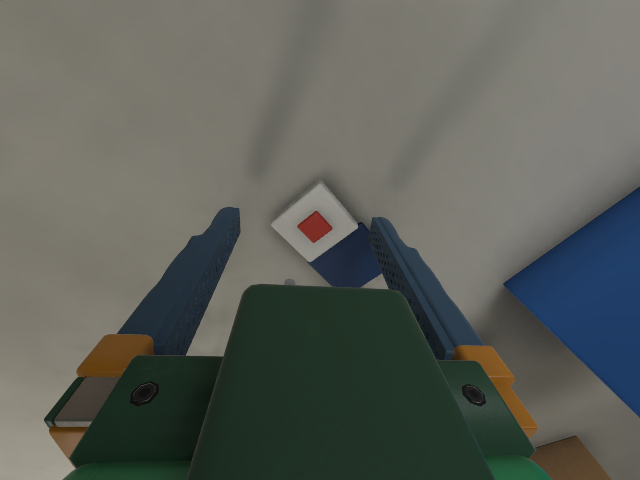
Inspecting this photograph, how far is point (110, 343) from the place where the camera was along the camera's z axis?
6.9 centimetres

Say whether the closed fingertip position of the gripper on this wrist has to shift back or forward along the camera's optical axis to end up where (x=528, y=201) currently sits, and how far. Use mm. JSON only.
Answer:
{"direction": "forward", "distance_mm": 26}

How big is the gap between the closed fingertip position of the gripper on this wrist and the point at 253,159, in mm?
53

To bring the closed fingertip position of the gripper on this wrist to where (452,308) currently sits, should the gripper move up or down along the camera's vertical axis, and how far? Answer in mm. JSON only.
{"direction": "down", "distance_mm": 35}

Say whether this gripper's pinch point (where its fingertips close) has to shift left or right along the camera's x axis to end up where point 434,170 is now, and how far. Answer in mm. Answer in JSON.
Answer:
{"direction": "right", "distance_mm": 85}

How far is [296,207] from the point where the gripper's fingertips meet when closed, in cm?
1.6

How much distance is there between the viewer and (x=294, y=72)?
14.8 centimetres

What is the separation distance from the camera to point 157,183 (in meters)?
0.173

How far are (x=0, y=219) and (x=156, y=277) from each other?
0.101m

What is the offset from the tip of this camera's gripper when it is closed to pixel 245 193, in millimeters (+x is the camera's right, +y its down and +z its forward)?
(-41, -21, 11)

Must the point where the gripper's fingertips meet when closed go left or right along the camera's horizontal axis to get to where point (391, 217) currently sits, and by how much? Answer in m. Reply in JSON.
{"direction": "right", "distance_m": 0.060}

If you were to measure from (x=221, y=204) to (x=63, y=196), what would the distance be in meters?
0.100

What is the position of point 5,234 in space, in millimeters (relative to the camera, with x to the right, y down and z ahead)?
(-216, -4, 184)

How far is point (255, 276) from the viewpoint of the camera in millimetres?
213

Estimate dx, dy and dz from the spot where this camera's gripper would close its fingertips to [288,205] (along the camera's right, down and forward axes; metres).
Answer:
(-0.013, -0.014, 0.017)

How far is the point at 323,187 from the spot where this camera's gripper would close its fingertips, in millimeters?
26

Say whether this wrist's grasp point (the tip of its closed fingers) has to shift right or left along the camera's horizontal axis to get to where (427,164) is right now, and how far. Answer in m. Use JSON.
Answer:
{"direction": "right", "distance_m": 0.080}

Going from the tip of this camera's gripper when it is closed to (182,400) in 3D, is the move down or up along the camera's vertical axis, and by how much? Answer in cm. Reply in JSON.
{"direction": "down", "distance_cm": 4.0}

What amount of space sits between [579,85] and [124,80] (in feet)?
0.854

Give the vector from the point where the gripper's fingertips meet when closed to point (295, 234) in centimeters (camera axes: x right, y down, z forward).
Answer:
(-0.9, 0.6, 1.8)
